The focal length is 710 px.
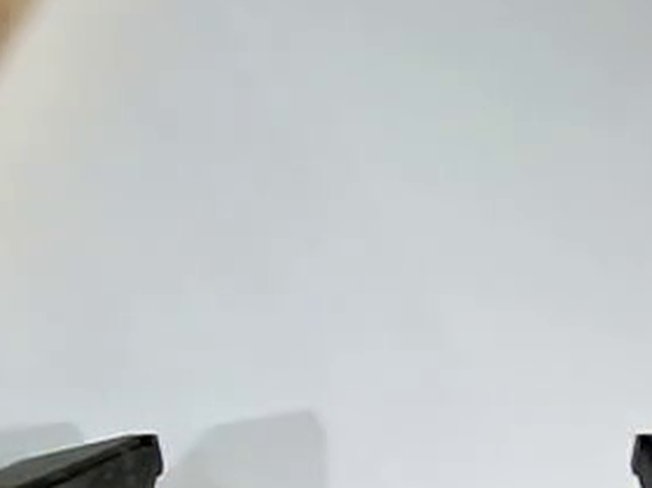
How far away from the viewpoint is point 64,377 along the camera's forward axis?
114 mm

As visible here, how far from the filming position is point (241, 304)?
0.141 metres

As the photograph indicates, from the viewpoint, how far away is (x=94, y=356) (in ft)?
0.391

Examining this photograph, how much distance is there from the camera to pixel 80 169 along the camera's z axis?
138 mm

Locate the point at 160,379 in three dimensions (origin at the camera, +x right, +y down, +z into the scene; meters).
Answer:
(-0.028, 0.023, 0.123)

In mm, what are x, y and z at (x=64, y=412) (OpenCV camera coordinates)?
(-39, 26, 111)

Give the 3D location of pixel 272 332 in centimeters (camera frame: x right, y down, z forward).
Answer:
(-1.1, 1.7, 14.1)

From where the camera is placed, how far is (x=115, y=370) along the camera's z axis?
0.392 ft

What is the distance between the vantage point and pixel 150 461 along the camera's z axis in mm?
96

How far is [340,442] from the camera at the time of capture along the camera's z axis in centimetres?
13.6

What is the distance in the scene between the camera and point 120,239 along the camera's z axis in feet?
0.440

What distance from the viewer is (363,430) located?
0.463ft
